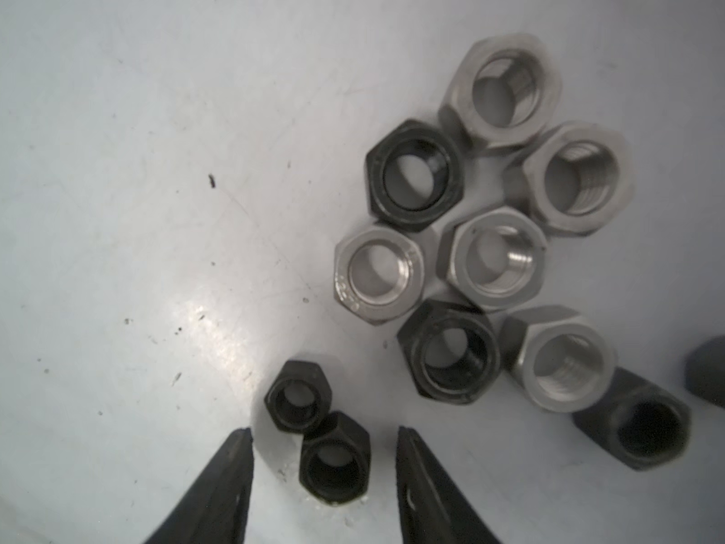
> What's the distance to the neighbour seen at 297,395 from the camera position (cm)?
9.3 centimetres
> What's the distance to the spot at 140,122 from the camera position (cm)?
8.5 centimetres
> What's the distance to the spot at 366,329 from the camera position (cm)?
9.3 centimetres
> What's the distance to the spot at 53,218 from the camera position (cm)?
8.6 centimetres
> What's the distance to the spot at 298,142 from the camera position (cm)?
8.7 centimetres
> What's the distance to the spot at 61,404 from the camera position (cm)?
9.3 centimetres
